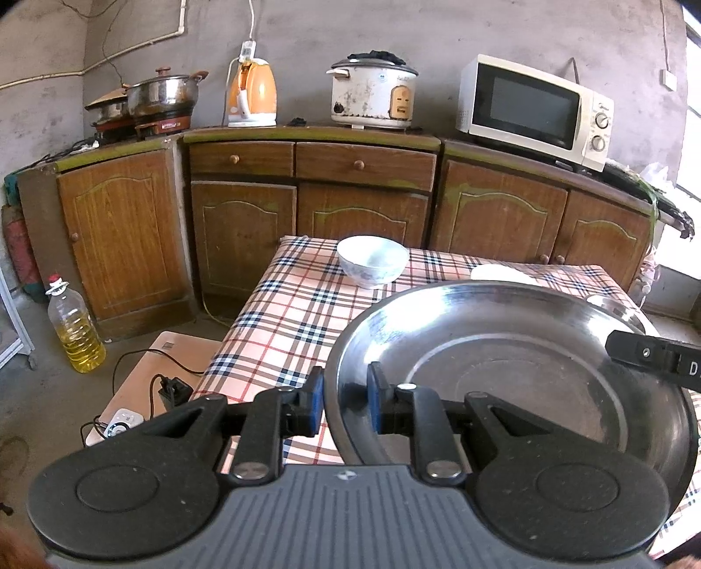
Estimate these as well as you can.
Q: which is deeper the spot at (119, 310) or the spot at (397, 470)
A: the spot at (119, 310)
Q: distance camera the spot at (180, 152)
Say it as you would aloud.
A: eighty-seven centimetres
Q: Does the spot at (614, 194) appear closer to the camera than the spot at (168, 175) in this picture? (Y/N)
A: Y
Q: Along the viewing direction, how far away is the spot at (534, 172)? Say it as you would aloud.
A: seventy-three centimetres
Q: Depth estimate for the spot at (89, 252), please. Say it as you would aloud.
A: eighty-one centimetres
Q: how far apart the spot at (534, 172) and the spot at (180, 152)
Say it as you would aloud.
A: one hundred six centimetres
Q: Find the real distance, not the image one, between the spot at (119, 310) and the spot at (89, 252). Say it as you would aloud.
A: twenty-five centimetres
